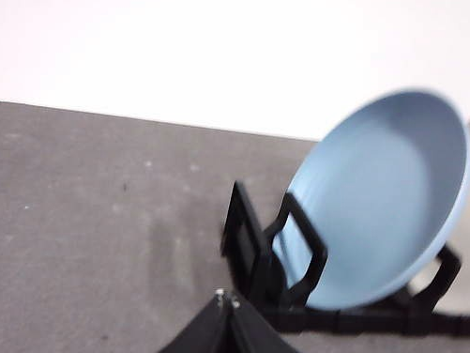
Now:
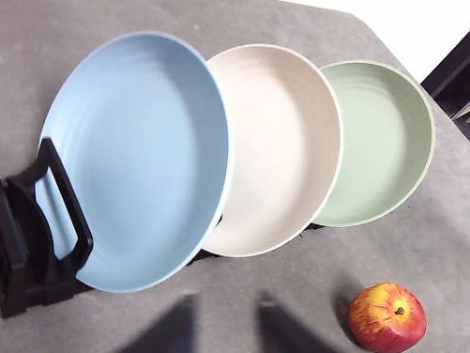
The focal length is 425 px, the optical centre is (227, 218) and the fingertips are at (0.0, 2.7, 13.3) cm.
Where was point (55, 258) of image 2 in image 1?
[288, 288]
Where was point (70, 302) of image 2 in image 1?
[300, 337]
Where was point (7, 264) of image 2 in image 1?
[254, 259]
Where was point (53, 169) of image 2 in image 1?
[294, 213]
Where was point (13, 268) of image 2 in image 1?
[263, 255]
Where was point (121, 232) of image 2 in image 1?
[350, 267]
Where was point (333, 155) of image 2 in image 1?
out of view
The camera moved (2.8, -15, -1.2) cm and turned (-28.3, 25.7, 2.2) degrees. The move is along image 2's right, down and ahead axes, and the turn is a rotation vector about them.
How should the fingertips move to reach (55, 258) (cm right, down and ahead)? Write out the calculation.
In image 1: (288, 288)
Lens distortion: small
With the camera's turn undone = (288, 288) rotated by (28.3, -25.7, -2.2) degrees = (85, 68)
Shift in y = 68 - 258 = -190 px
Pixels from centre = 68 - 218 = -150 px
Depth = (focal length * move down - pixels from centre * move ahead) / shift = (425 * (-15) - (-150) * (-1.2)) / (-190) = (-6375 - 180) / (-190) = -6555 / (-190) = 34.5 cm
Right of the camera = (x - centre x) * depth / focal length = (55 - 227) * 34.5 / 425 = -14.0 cm
Down from the camera = (y - centre y) * depth / focal length = (258 - 218) * 34.5 / 425 = 3.2 cm
Offset = (right, down, depth) - fingertips = (-14.0, 3.2, 34.5) - (0.0, 2.7, 13.3) = (-14.0, 0.5, 21.2) cm
If I closed now, would that point be between the fingertips? no
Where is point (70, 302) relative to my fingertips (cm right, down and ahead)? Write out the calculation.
In image 1: (300, 337)
Lens distortion: small
With the camera's turn undone = (300, 337) rotated by (28.3, -25.7, -2.2) degrees = (102, 120)
Shift in y = 120 - 302 = -182 px
Pixels from centre = 120 - 218 = -98 px
Depth = (focal length * move down - pixels from centre * move ahead) / shift = (425 * (-15) - (-98) * (-1.2)) / (-182) = (-6375 - 117.6) / (-182) = -6492.6 / (-182) = 35.7 cm
Right of the camera = (x - centre x) * depth / focal length = (70 - 227) * 35.7 / 425 = -13.2 cm
Down from the camera = (y - centre y) * depth / focal length = (302 - 218) * 35.7 / 425 = 7.1 cm
Offset = (right, down, depth) - fingertips = (-13.2, 7.1, 35.7) - (0.0, 2.7, 13.3) = (-13.2, 4.4, 22.4) cm
If I closed now, would that point be between the fingertips? no
